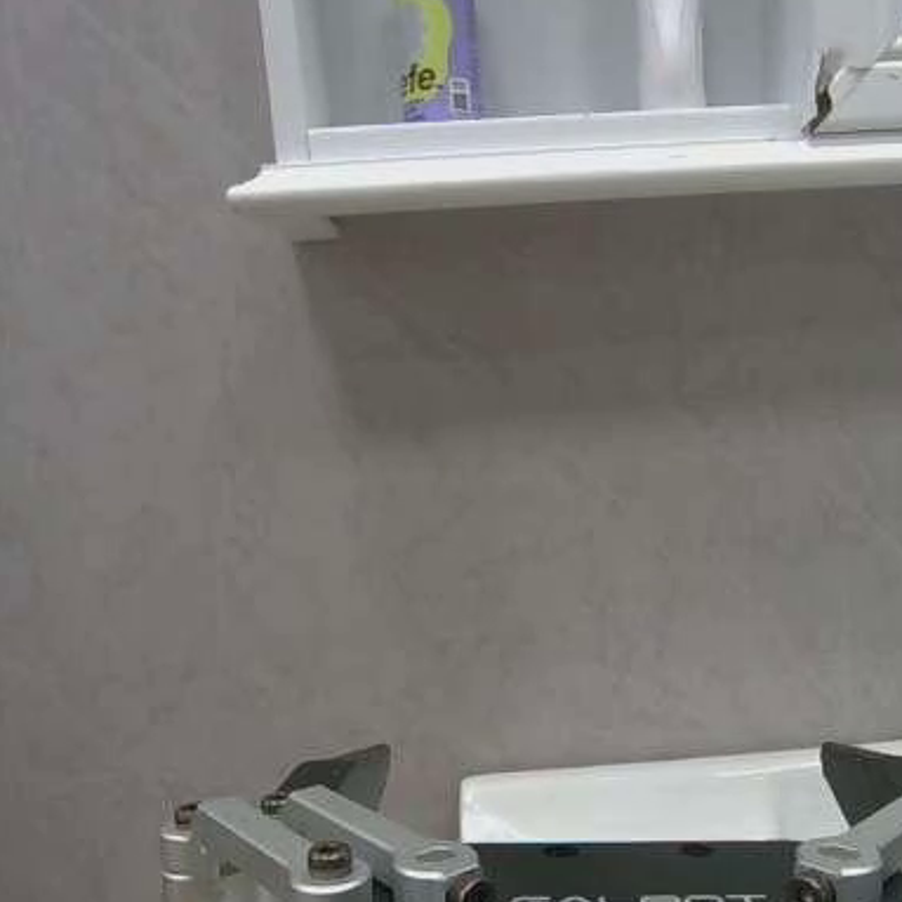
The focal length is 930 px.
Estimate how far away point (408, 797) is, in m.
0.657
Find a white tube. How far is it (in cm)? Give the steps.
Position in the image: (662, 36)
Opposite edges: (640, 40), (701, 39)
Apparent size = √((701 - 640)² + (40 - 39)²) = 61 px
Real size ≈ 3.3 cm
Depth = focal length × real size / apparent size = 930 × 3.3 / 61 = 50.3 cm
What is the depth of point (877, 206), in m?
0.587
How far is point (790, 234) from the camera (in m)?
0.588
